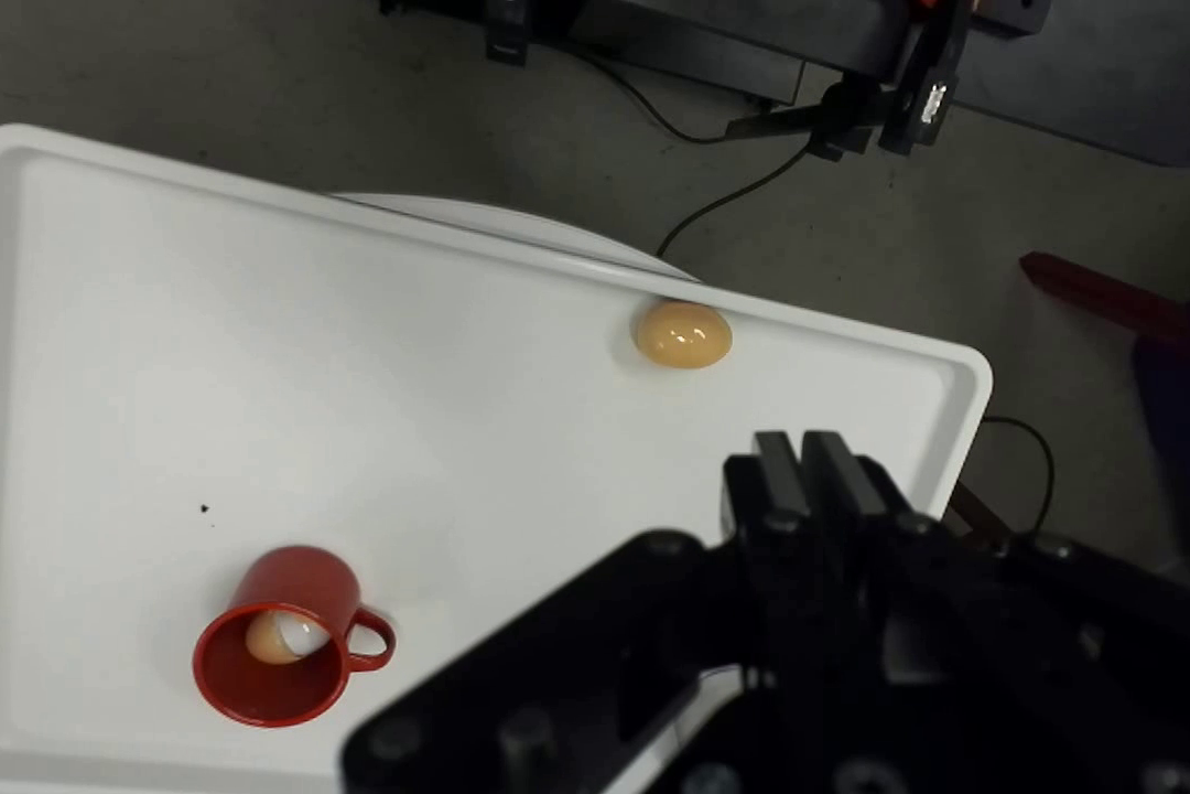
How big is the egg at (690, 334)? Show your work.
Real span ≈ 6.5 cm
Edges: (635, 334), (731, 334)
Span in pixels = 731 − 635 = 96 px
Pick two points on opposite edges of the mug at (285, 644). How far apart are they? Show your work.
Real span ≈ 10.2 cm
Edges: (239, 584), (331, 704)
Span in pixels = √((331 − 239)² + (704 − 584)²) = 151 px
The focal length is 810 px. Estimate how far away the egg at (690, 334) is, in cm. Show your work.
Distance = focal length × real span ÷ span in pixels = 810 × 6.5 ÷ 96 = 54.8 cm
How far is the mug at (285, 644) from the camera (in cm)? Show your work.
Distance = focal length × real span ÷ span in pixels = 810 × 10.2 ÷ 151 = 54.7 cm
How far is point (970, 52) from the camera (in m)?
0.422
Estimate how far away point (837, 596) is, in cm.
10.3
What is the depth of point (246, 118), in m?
1.240
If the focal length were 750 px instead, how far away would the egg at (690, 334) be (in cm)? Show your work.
Distance = focal length × real span ÷ span in pixels = 750 × 6.5 ÷ 96 = 50.8 cm
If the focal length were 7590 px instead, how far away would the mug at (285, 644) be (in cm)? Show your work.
Distance = focal length × real span ÷ span in pixels = 7590 × 10.2 ÷ 151 = 512.7 cm
